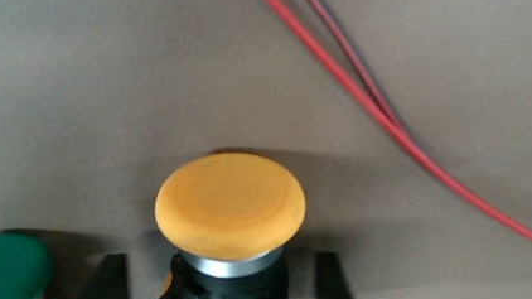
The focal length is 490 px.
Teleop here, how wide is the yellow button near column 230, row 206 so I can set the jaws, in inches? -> 1.5
